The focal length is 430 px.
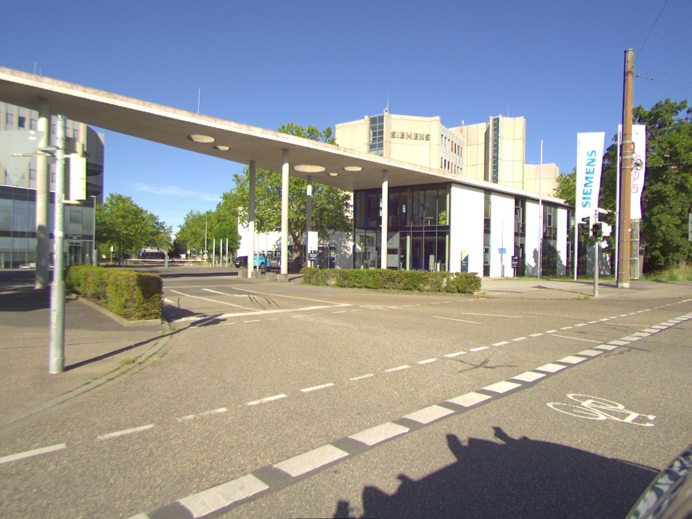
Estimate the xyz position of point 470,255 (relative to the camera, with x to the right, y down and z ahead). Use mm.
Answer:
(10626, -321, 37074)

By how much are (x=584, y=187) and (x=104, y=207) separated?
57.4m

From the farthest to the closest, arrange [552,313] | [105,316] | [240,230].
[240,230], [552,313], [105,316]

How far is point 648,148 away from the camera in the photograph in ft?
90.2

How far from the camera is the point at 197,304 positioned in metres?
13.7

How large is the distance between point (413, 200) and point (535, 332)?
29665 millimetres

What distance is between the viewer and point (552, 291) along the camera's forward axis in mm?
18114

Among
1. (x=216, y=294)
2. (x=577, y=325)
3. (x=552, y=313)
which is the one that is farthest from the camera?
(x=216, y=294)

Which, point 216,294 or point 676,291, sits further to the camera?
point 676,291

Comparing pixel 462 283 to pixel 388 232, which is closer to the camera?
pixel 462 283

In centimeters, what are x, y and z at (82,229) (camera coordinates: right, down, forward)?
(-2950, -325, 4721)

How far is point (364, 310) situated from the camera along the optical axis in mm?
12300

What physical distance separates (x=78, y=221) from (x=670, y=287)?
172 ft

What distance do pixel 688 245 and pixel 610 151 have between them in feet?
40.7

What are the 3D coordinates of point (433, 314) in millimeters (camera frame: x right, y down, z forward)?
(2260, 1383, 11256)

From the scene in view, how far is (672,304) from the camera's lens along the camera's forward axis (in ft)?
45.4

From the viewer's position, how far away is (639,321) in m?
10.2

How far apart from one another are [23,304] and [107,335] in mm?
6307

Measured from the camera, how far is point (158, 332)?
867cm

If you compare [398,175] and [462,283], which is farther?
[398,175]

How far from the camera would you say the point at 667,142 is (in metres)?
27.8

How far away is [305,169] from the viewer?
32.6 metres

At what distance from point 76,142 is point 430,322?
25.4ft
